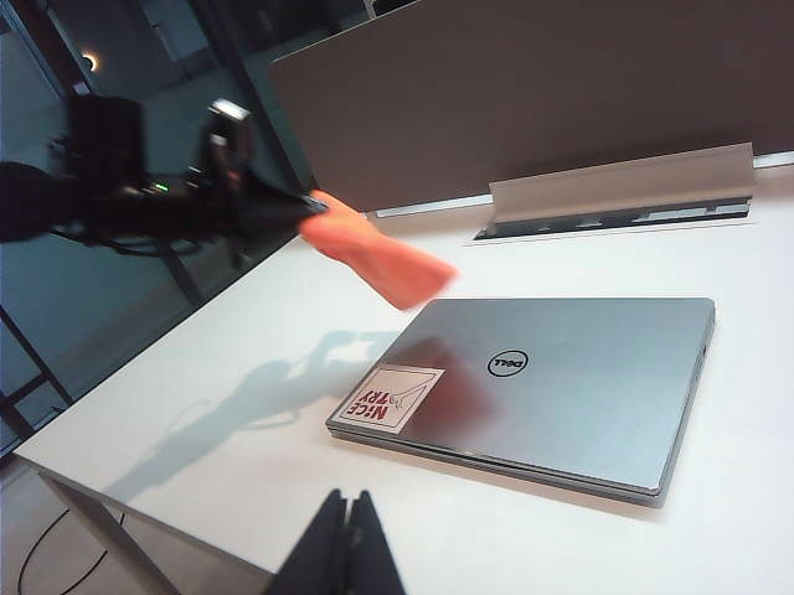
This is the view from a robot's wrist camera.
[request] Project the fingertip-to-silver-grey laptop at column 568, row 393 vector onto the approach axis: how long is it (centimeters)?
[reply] Roughly 30.8 centimetres.
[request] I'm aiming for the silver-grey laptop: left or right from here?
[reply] Easy: right.
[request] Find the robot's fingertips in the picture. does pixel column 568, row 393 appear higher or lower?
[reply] In the picture, pixel column 568, row 393 appears higher than the robot's fingertips.
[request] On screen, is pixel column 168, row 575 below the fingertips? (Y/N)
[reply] Y.
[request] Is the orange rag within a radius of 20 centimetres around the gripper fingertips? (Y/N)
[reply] N
